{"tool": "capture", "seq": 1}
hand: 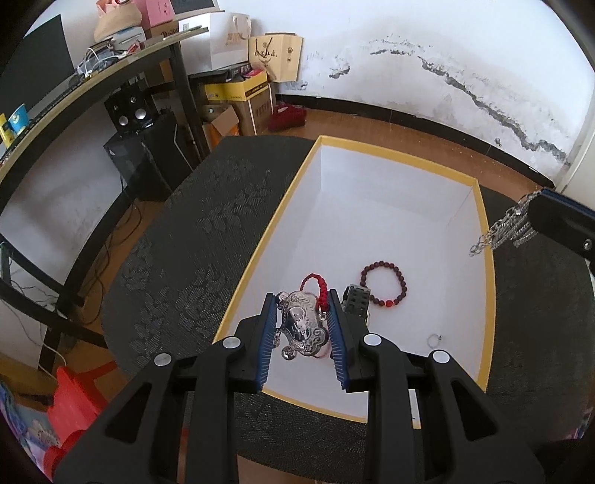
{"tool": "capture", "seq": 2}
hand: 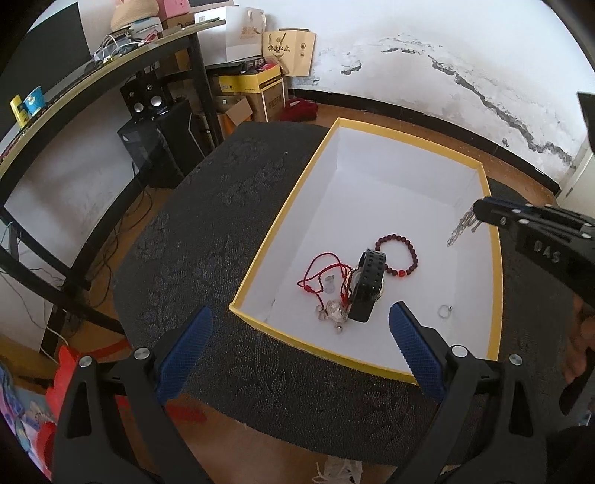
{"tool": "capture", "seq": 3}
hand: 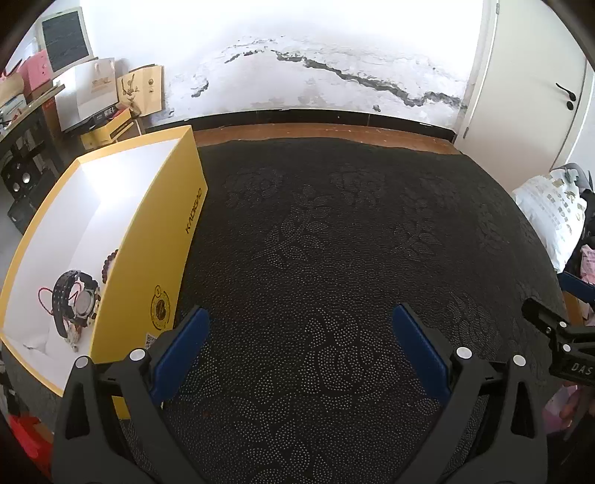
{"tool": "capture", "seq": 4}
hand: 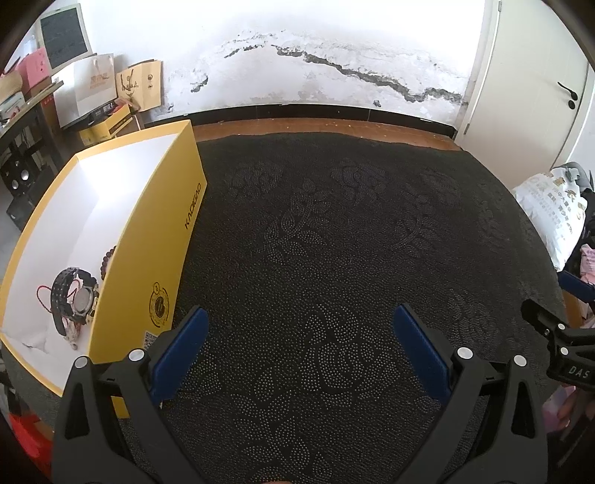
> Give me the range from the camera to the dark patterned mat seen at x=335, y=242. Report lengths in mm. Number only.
264
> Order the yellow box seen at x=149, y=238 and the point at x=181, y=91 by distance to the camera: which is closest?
yellow box seen at x=149, y=238
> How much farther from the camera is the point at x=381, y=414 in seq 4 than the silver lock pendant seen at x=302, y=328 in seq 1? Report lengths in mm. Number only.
45
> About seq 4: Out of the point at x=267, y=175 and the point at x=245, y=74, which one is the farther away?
point at x=245, y=74
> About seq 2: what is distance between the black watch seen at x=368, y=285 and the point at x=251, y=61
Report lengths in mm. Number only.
1225
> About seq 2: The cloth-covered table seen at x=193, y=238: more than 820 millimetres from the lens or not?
no
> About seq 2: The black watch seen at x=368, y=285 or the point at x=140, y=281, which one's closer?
black watch seen at x=368, y=285
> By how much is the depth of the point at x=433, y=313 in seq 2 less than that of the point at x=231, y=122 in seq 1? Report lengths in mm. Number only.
775
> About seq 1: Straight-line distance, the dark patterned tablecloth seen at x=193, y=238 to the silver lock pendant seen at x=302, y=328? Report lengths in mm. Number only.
301
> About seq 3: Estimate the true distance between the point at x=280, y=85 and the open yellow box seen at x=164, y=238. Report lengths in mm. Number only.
1458
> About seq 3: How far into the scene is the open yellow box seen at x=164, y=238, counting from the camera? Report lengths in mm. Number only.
189
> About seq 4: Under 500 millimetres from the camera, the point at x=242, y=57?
no
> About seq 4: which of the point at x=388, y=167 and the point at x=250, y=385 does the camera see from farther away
point at x=388, y=167
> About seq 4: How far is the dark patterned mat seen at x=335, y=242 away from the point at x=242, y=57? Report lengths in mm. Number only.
1441
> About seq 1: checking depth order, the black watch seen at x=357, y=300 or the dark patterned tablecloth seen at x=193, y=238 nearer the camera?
black watch
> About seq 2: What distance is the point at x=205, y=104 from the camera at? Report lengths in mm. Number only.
743
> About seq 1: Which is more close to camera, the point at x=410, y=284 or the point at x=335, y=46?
point at x=410, y=284
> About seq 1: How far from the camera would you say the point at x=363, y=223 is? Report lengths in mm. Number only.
342
